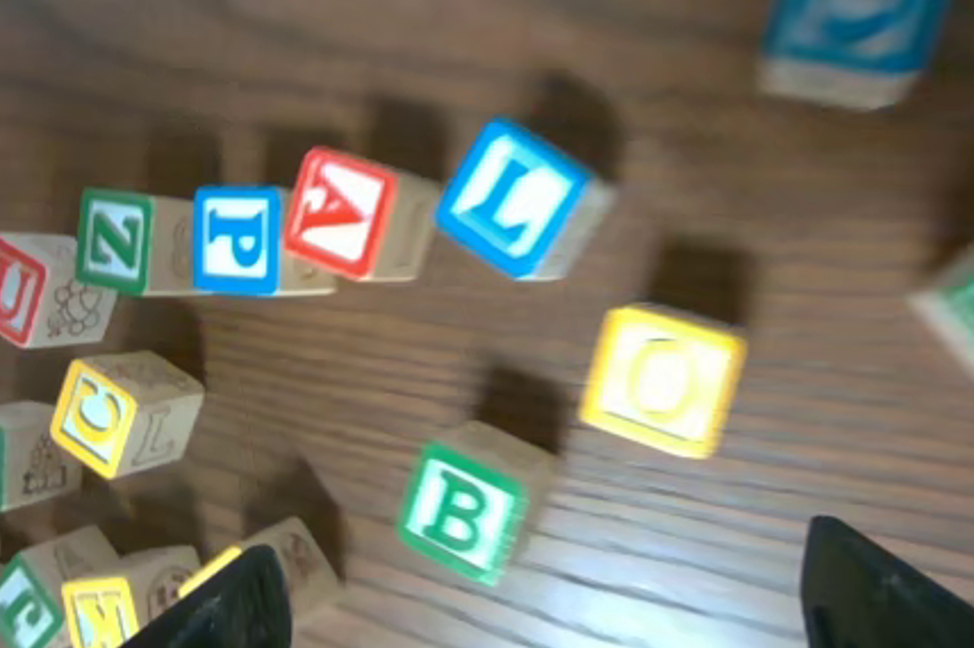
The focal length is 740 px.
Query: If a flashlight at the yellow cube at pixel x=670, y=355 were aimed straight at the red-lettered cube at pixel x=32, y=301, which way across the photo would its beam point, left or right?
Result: Left.
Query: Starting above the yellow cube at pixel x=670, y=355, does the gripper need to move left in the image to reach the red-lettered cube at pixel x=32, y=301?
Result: Yes.
